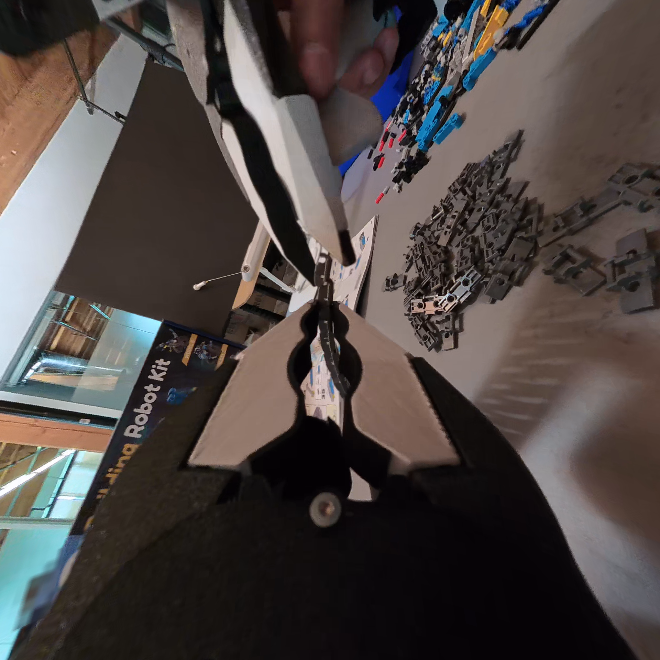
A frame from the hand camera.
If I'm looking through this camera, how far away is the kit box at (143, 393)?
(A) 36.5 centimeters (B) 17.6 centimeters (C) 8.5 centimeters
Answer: (A) 36.5 centimeters
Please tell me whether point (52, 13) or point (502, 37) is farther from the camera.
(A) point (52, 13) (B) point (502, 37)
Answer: (B) point (502, 37)
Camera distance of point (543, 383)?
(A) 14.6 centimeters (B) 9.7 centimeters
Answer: (A) 14.6 centimeters
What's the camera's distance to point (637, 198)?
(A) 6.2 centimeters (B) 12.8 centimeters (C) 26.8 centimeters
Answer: (B) 12.8 centimeters
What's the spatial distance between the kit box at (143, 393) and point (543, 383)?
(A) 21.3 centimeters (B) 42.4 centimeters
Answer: (B) 42.4 centimeters
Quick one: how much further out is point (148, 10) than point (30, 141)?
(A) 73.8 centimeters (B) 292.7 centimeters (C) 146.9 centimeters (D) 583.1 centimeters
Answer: (A) 73.8 centimeters
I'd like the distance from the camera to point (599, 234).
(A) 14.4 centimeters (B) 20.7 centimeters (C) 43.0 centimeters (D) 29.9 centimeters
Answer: (A) 14.4 centimeters
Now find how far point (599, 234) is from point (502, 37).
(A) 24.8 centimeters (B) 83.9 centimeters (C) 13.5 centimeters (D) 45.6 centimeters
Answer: (A) 24.8 centimeters
